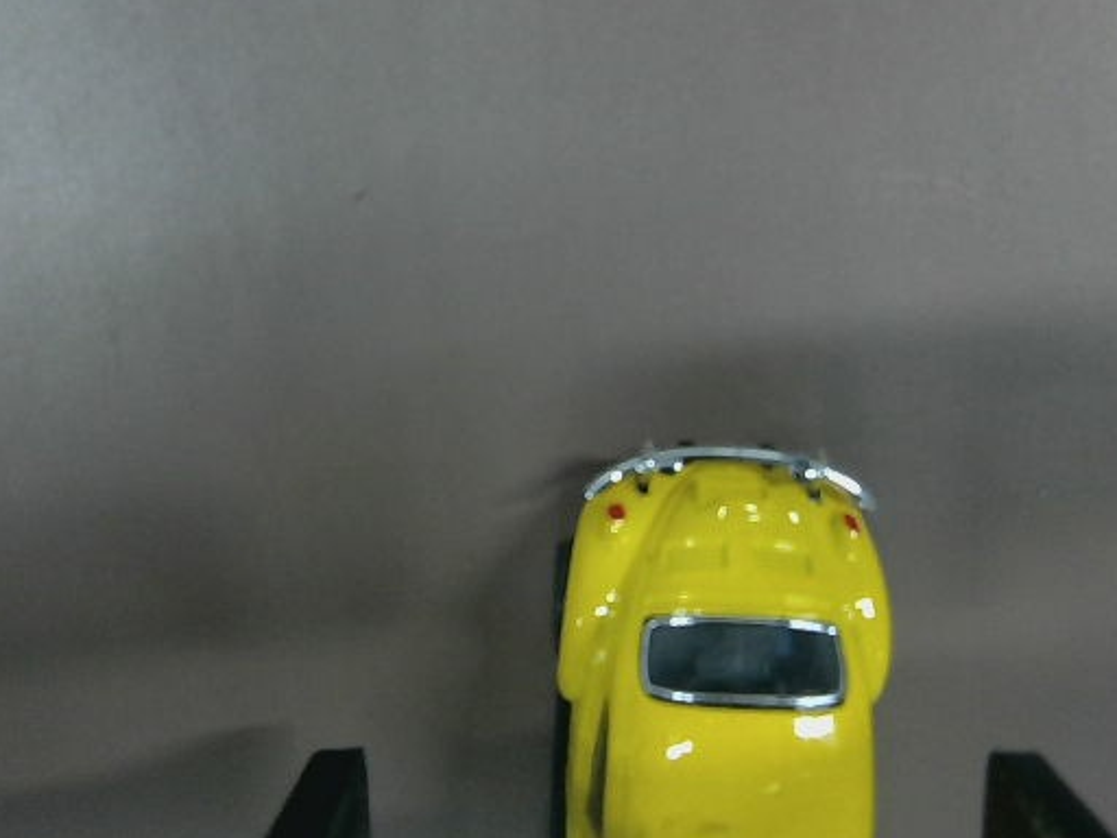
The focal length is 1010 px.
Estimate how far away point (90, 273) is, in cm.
15.3
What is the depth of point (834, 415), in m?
0.160
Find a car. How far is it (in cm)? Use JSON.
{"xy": [725, 627], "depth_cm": 13.3}
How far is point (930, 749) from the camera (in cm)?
17.0
